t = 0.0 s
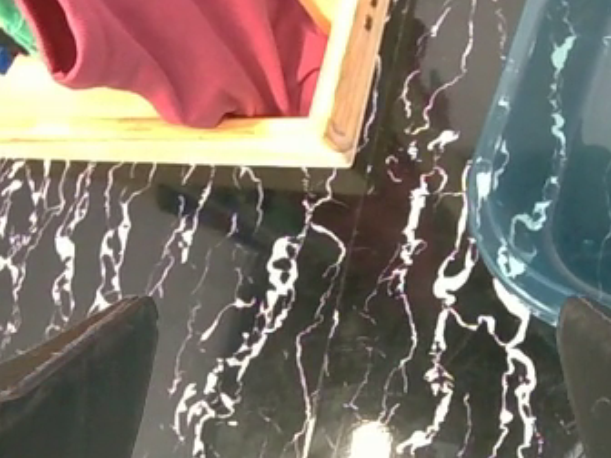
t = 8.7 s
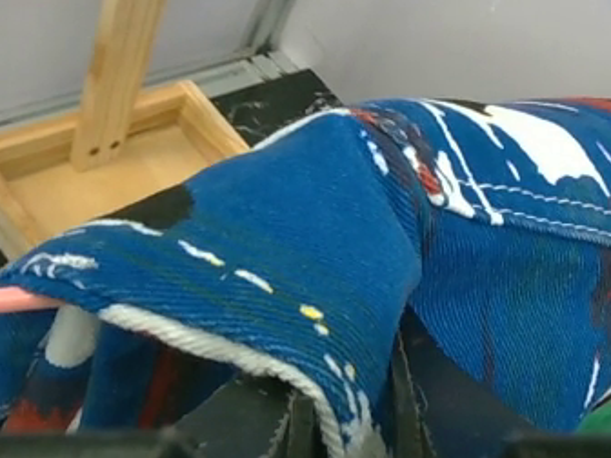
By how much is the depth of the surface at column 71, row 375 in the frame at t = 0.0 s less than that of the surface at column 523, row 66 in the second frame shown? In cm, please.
58.9
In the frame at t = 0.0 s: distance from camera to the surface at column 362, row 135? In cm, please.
54.2
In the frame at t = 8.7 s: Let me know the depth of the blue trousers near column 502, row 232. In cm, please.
14.2
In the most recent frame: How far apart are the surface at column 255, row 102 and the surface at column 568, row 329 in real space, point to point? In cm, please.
71.3
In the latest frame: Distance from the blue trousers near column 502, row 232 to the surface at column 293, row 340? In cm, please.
6.5
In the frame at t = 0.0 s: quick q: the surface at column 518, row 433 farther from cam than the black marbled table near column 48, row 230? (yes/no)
No
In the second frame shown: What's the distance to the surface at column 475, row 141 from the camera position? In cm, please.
15.1
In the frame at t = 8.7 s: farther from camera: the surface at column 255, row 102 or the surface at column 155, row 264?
surface at column 255, row 102
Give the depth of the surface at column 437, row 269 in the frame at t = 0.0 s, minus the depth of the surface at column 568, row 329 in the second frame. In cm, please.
32.3
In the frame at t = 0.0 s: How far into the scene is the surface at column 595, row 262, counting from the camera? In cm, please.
43.4
